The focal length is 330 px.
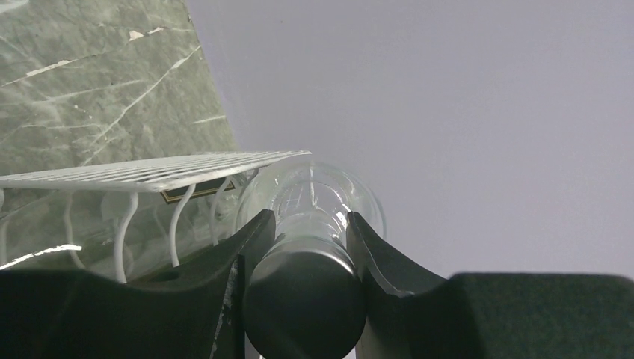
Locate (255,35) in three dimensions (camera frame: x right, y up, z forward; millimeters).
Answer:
(-78, 164, 373)

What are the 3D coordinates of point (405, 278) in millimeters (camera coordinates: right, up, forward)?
(19, -23, 74)

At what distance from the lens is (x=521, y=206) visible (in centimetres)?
42.2

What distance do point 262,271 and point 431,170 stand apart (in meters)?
0.37

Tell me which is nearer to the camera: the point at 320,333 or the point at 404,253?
the point at 320,333

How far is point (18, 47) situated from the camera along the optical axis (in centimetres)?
21.5

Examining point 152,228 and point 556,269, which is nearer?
point 152,228

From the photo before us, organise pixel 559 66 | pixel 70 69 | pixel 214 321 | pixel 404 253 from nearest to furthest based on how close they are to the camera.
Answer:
pixel 214 321
pixel 70 69
pixel 559 66
pixel 404 253

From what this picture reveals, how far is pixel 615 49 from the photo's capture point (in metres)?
0.30

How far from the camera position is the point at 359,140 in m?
0.42

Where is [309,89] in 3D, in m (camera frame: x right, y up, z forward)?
(-0.017, 0.108, 0.397)

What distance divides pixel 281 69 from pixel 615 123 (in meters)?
0.37

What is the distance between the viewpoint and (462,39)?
1.075 ft

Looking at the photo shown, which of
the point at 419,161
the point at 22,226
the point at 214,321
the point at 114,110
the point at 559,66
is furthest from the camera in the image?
the point at 419,161

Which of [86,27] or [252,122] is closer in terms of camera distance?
[86,27]

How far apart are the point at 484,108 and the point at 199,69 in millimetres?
335

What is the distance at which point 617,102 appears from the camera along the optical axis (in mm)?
327

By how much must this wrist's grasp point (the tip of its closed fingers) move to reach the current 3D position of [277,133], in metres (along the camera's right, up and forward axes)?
(-0.057, 0.080, 0.295)

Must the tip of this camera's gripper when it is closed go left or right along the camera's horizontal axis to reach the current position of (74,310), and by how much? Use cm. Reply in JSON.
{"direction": "left", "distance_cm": 2.1}

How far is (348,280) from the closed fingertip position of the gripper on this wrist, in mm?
64

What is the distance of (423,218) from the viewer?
1.546ft

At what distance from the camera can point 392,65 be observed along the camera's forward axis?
1.177 feet

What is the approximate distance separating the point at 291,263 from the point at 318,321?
16mm

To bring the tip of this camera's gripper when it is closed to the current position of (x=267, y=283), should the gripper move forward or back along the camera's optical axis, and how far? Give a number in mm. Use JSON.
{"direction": "back", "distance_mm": 64}

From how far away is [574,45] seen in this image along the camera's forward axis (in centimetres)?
30.8

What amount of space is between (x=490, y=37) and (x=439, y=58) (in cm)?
5.1

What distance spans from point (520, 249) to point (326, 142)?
318mm
